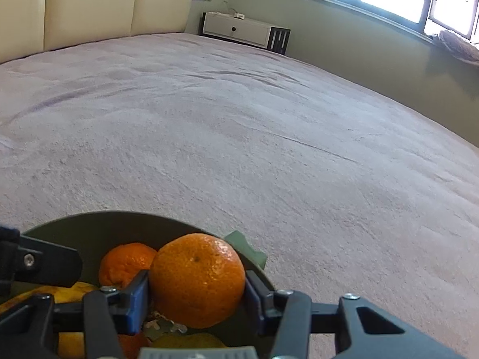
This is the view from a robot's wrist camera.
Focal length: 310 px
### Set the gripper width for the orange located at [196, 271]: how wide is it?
3.8 cm

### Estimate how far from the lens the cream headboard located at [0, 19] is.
64.4 cm

